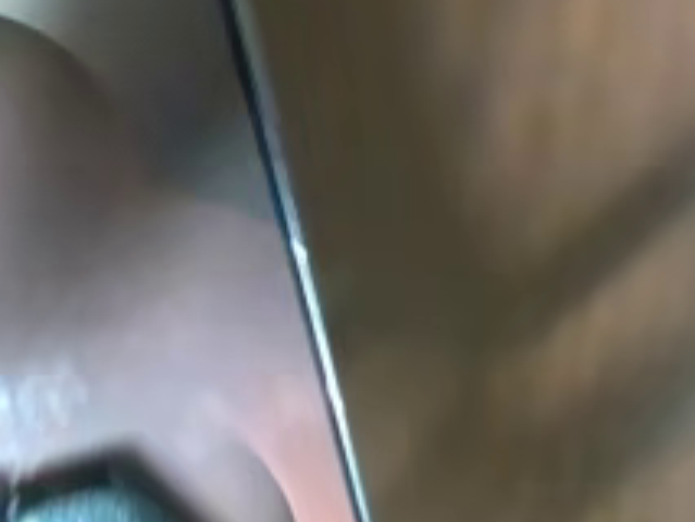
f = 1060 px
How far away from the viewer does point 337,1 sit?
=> 8.7 in
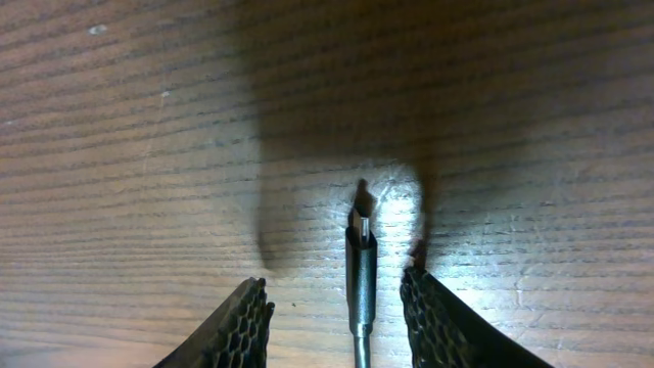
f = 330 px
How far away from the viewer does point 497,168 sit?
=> 2.8 in
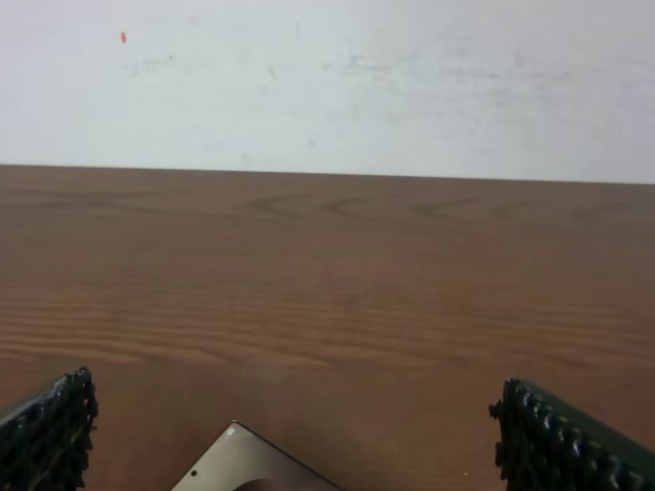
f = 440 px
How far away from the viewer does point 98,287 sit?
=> 14.8 in
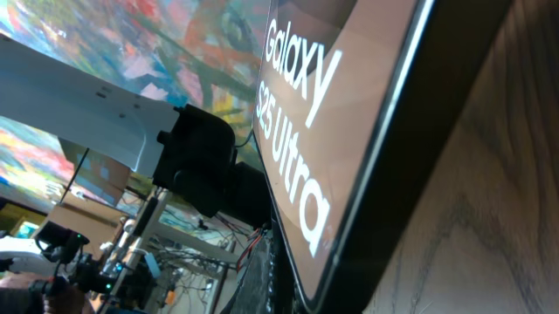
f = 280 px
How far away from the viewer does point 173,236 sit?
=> 58.3 in
